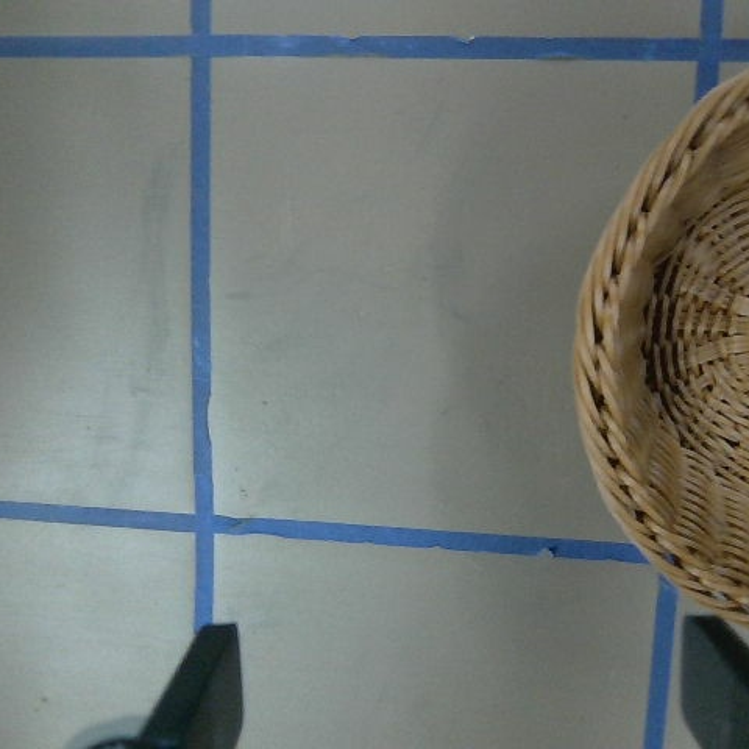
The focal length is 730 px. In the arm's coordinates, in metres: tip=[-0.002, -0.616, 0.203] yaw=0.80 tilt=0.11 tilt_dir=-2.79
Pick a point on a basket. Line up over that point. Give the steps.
Basket: pixel (737, 351)
Going straight down, the gripper lands at: (469, 464)
Error right in the image ≈ 0.122 m
Error up in the image ≈ 0.053 m
Image right, in the arm's axes = (cos(yaw), sin(yaw)) = (cos(0.80), sin(0.80)) = (0.697, 0.717)
Image up, in the arm's axes = (-sin(yaw), cos(yaw)) = (-0.717, 0.697)
Move = error right × image right + error up × image up = 0.122 × (0.697, 0.717) + 0.053 × (-0.717, 0.697) = (0.047, 0.124) m
New position = tip + move = (-0.002, -0.616) + (0.047, 0.124) = (0.045, -0.492) m
Length of the move = √(0.047² + 0.124²) = 0.133 m
Lined up before the move (within 0.02 m)? 0.133 ≥ 0.02, so no
